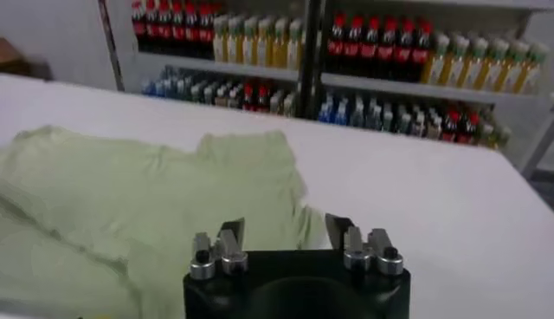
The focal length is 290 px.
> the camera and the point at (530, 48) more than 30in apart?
Yes.
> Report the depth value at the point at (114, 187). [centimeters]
About 45.1cm.
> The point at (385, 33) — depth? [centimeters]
About 121.9cm.
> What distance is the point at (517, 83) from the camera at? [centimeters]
About 117.1cm.
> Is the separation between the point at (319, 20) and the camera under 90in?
Yes.
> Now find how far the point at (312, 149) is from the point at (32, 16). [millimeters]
About 2809mm.
